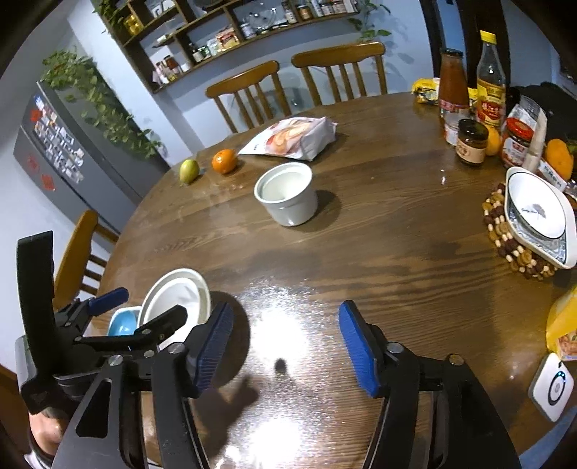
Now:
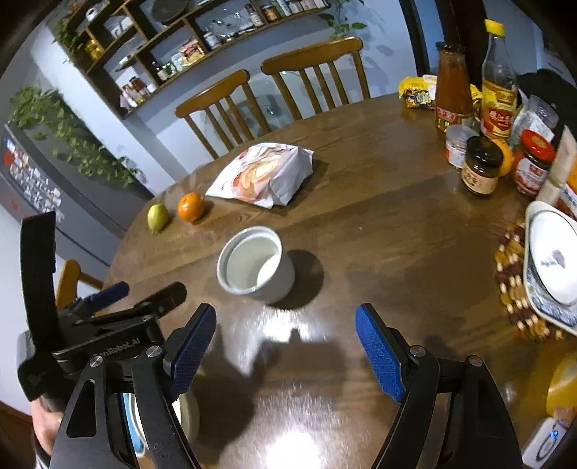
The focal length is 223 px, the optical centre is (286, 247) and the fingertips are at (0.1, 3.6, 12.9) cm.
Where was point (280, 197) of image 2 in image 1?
[307, 152]
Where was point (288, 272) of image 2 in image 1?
[312, 202]
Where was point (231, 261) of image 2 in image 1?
[266, 186]
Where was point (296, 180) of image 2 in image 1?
[321, 142]
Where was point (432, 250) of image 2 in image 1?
[431, 195]
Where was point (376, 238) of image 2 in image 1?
[385, 184]
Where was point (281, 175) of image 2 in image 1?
[311, 134]
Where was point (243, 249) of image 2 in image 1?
[277, 179]
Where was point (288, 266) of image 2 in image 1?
[313, 198]
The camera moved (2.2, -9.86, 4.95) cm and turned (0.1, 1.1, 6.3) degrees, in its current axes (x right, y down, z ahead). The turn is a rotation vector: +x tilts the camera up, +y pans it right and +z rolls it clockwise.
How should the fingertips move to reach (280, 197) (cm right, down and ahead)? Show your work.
In image 1: (307, 152)
Lens distortion: too large to triangulate
Depth ~ 32.7 cm
Right of the camera = (x - centre x) * depth / focal length = (280 - 286) * 32.7 / 223 = -0.9 cm
Down from the camera = (y - centre y) * depth / focal length = (197 - 247) * 32.7 / 223 = -7.3 cm
Offset = (right, down, depth) - fingertips = (-0.9, -7.3, 32.7) - (0.1, 3.6, 12.9) = (-1.0, -10.9, 19.8) cm
Between the fingers? no
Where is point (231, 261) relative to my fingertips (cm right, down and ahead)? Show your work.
In image 1: (266, 186)
Lens distortion: small
Without the rotation = (266, 186) rotated by (-0.1, -1.1, -6.3) degrees = (255, 189)
Shift in y = 189 - 261 = -72 px
Pixels from centre = 189 - 247 = -58 px
Depth = (focal length * move down - pixels from centre * move ahead) / shift = (223 * (-9.86) - (-58) * 4.95) / (-72) = (-2198.78 - (-287.1)) / (-72) = -1911.68 / (-72) = 26.6 cm
Right of the camera ~ -6.7 cm
Down from the camera ~ 1.7 cm
Offset = (right, down, depth) - fingertips = (-6.7, 1.7, 26.6) - (0.1, 3.6, 12.9) = (-6.8, -1.9, 13.7) cm
Between the fingers? no
